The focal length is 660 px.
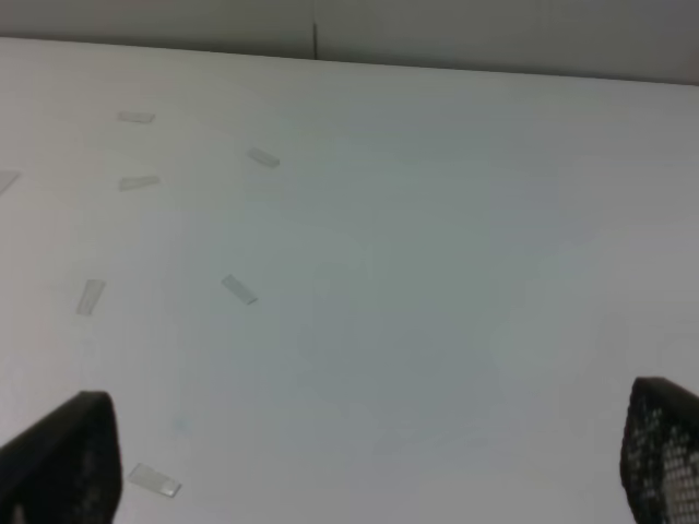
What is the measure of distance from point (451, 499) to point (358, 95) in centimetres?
39.6

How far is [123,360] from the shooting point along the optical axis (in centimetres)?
43.7

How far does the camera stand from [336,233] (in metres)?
0.518

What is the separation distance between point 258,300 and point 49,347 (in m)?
0.139

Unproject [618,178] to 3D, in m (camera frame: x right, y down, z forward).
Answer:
(0.227, -0.072, 0.571)

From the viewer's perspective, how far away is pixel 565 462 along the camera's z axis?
399mm

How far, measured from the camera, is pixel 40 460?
0.091 metres

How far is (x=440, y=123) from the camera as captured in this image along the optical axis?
0.614m

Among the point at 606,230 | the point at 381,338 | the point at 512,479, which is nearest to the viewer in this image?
the point at 512,479

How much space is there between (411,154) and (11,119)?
35.8 centimetres

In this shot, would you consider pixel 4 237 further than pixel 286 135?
No

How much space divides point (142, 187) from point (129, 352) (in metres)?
0.162

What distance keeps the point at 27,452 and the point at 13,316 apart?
1.348 feet

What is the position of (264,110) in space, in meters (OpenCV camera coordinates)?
(-0.081, -0.142, 0.621)

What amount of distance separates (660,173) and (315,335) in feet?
1.114

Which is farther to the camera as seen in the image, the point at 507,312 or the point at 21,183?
the point at 21,183

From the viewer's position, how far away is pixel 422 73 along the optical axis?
66.8cm

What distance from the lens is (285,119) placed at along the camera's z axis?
0.613m

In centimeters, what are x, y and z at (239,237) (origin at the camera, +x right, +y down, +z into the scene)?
(-8.7, -1.9, 51.3)

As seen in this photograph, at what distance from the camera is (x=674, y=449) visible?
0.102 m

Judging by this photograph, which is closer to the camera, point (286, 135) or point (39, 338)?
point (39, 338)

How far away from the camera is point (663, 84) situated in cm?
66.9

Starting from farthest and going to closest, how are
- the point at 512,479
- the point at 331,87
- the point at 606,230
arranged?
the point at 331,87 → the point at 606,230 → the point at 512,479
